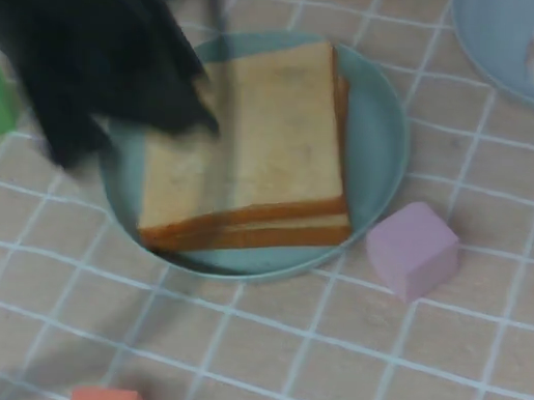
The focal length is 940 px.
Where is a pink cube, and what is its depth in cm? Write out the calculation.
Position in the image: (413, 243)
Edges: (388, 215), (437, 285)
Apparent span = √((437 - 388)² + (285 - 215)²) = 85 px
Actual span ≈ 4.7 cm
Distance from the camera = focal length × actual span / apparent span = 940 × 4.7 / 85 = 52.0 cm
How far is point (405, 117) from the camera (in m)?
0.553
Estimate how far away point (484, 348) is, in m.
0.496
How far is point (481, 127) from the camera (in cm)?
56.6
